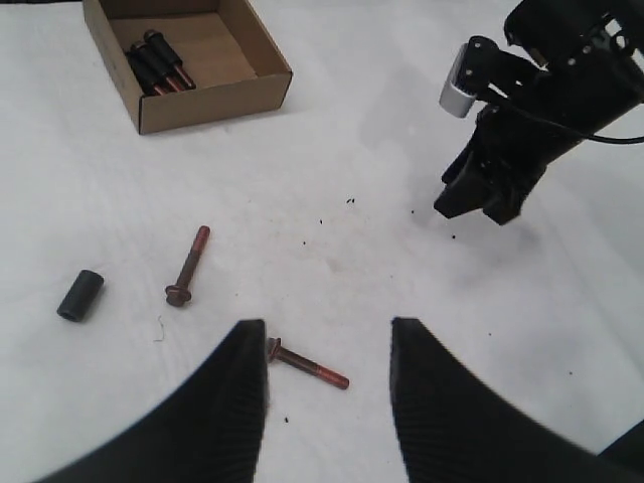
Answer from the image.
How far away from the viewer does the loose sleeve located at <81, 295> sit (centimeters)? 35.3 centimeters.
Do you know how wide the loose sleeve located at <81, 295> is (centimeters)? 1.8 centimeters.
